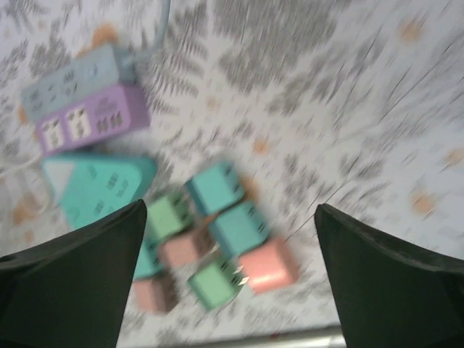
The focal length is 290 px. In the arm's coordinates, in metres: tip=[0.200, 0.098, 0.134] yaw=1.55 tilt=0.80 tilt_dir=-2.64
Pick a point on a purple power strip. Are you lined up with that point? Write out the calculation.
Purple power strip: at (114, 112)
Where the gripper would land, going straight down: (295, 169)
Offset right in the picture ≈ -0.186 m
Offset up in the picture ≈ 0.050 m
Picture right, in the arm's axes = (cos(yaw), sin(yaw)) = (cos(1.55), sin(1.55)) = (0.021, 1.000)
Picture up, in the arm's axes = (-sin(yaw), cos(yaw)) = (-1.000, 0.021)
Move = offset right * picture right + offset up * picture up = -0.186 * (0.021, 1.000) + 0.050 * (-1.000, 0.021) = (-0.054, -0.185) m
Target = tip + move = (0.200, 0.098) + (-0.054, -0.185) = (0.146, -0.087) m
Length of the move = sqrt((-0.054)^2 + (-0.185)^2) = 0.193 m
Lined up (within 0.02 m)? 0.193 >= 0.02, so no
